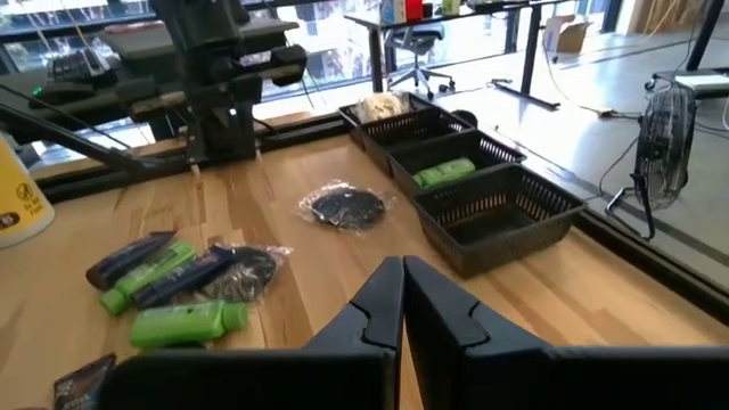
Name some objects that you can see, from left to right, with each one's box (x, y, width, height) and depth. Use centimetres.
yellow and white container: [0, 131, 55, 117], 49.5 cm
black computer mouse: [28, 82, 68, 27], 80.3 cm
black packet: [54, 353, 62, 57], 29.3 cm
green bottle: [100, 243, 95, 71], 36.9 cm
green bottle: [131, 300, 116, 47], 32.9 cm
dark blue tube: [131, 246, 103, 63], 39.0 cm
black item in plastic: [202, 246, 77, 56], 40.2 cm
black item in plastic: [311, 188, 75, 43], 49.2 cm
black plastic basket: [338, 93, 97, 56], 69.1 cm
black item in plastic: [361, 107, 111, 70], 62.3 cm
office chair: [385, 23, 71, 77], 323.3 cm
black plastic basket: [390, 130, 135, 66], 53.9 cm
black plastic basket: [413, 165, 172, 112], 45.4 cm
green bottle: [413, 158, 63, 30], 51.2 cm
cardboard box: [543, 15, 48, 39], 401.2 cm
black fan: [606, 83, 90, 156], 151.2 cm

